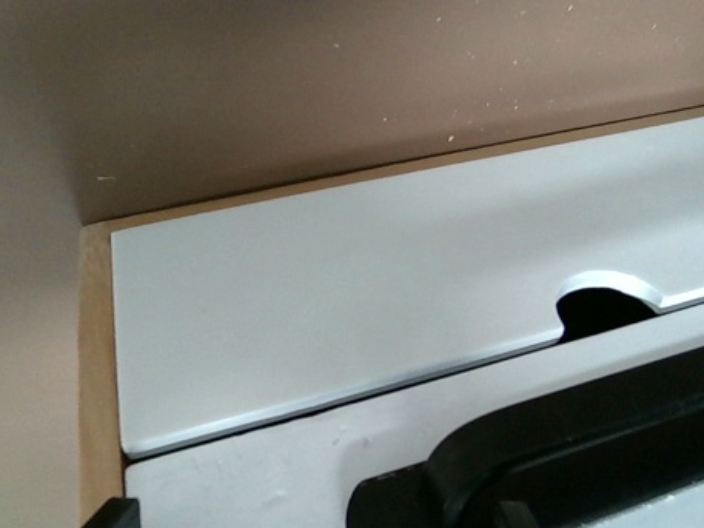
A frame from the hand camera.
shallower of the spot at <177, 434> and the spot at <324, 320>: spot at <177, 434>
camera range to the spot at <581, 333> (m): 0.201
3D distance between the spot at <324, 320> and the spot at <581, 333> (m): 0.088
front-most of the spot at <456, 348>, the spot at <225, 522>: spot at <225, 522>
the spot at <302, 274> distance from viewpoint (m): 0.222
